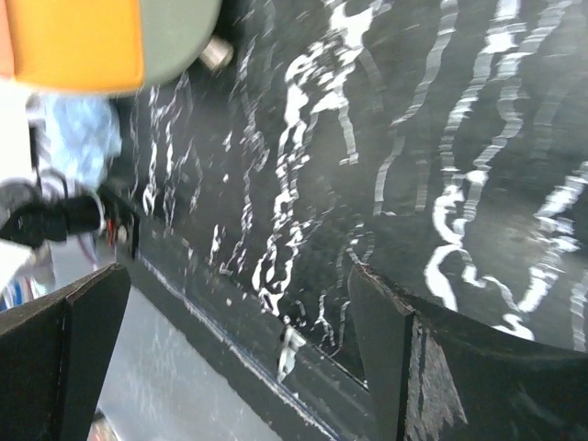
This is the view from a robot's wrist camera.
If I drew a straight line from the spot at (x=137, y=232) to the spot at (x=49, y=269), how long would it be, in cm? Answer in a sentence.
distance from the spot at (x=137, y=232) to the spot at (x=49, y=269) is roughly 43.2 cm
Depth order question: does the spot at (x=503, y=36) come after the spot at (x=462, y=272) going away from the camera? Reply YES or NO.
NO
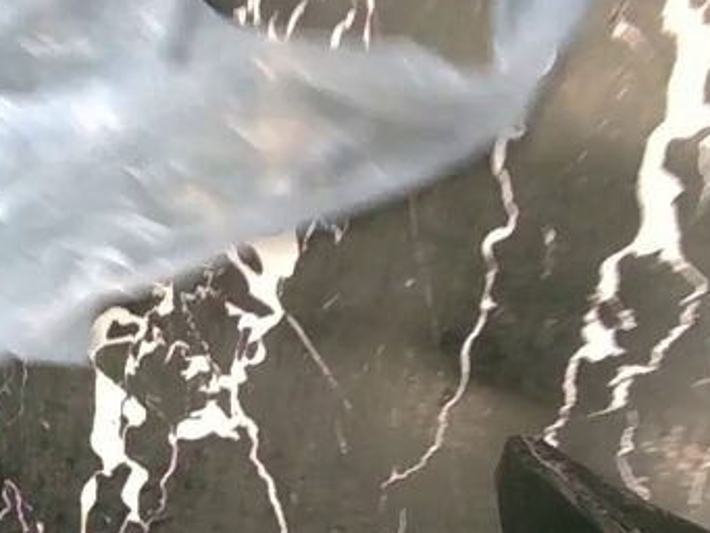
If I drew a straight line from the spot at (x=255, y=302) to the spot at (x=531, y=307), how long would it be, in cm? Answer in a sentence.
distance from the spot at (x=255, y=302) to the spot at (x=531, y=307) is roughly 7.4 cm
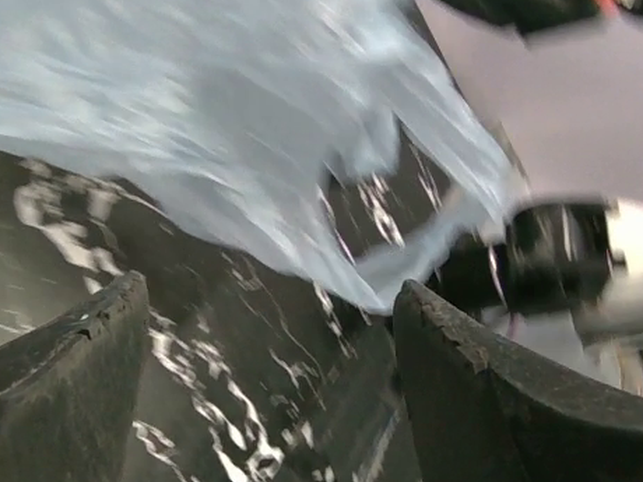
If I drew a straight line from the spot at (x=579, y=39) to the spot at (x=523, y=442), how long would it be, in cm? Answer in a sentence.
distance from the spot at (x=579, y=39) to the spot at (x=523, y=442) is roughly 69.7 cm
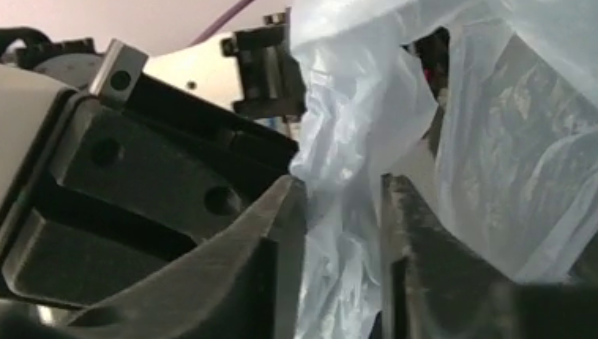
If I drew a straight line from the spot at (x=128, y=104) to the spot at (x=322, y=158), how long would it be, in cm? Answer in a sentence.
distance from the spot at (x=128, y=104) to the spot at (x=322, y=158) is roughly 9.1 cm
